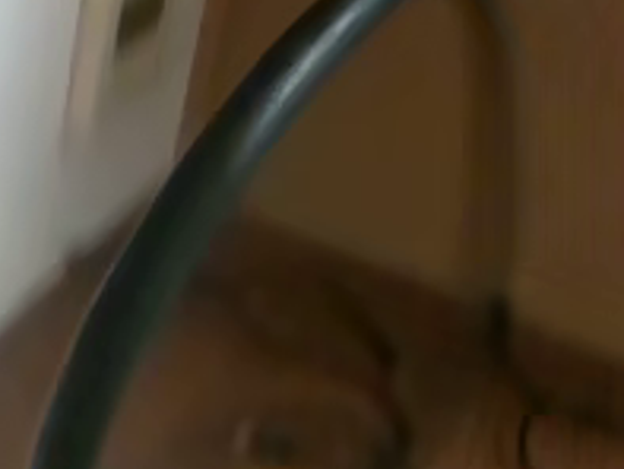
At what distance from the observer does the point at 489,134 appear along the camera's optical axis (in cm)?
88.0

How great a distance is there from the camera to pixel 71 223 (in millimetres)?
796

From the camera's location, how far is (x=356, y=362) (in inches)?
32.56

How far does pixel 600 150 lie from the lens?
85.6 cm

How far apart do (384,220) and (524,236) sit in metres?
0.116

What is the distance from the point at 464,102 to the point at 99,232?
1.032ft

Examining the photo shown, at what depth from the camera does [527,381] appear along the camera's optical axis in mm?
861

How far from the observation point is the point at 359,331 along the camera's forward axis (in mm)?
860

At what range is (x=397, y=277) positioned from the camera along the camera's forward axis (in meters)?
0.942

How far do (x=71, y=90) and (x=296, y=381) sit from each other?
0.895 feet

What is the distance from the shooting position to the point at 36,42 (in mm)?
620

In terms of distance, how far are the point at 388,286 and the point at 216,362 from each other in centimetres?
20.1

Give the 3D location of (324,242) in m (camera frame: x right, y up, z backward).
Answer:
(0.007, -0.007, -0.958)

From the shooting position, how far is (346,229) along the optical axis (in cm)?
96.6

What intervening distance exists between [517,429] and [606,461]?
6.2 centimetres

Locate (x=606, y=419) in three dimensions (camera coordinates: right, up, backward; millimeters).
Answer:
(213, -140, -849)

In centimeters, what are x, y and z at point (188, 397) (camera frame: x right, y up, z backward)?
(-8.9, -11.7, -73.9)
